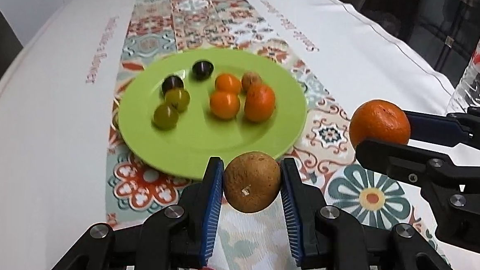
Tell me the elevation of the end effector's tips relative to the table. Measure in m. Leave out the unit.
0.098
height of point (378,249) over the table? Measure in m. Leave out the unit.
0.137
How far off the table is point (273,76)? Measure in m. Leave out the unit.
0.017
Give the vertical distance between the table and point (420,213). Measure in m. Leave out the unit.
0.000
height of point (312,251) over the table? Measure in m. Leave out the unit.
0.135
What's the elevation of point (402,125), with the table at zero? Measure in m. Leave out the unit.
0.119
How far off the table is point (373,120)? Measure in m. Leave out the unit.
0.118
